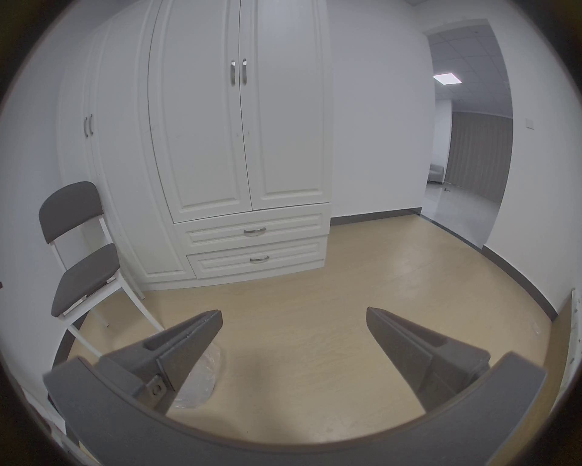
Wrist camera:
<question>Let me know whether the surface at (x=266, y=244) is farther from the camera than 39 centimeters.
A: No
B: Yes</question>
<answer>B</answer>
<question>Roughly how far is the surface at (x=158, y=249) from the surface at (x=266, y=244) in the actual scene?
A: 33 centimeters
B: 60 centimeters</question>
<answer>B</answer>
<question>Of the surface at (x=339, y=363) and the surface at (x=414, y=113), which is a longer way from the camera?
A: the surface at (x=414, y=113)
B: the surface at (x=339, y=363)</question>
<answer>A</answer>
